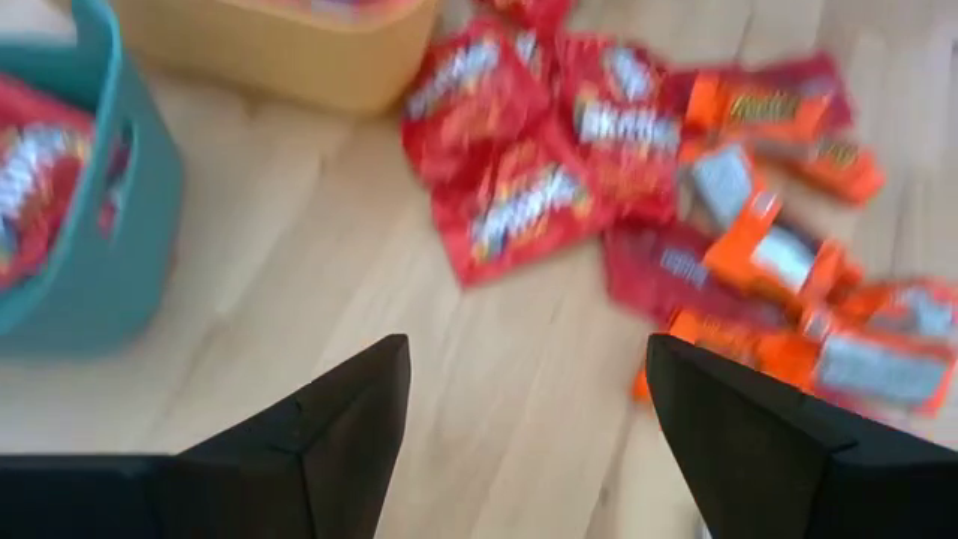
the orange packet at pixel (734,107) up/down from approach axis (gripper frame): 51 mm up
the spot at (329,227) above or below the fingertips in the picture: above
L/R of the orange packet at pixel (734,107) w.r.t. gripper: right
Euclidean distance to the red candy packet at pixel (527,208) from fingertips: 144 mm
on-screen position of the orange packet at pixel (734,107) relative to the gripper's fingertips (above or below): above
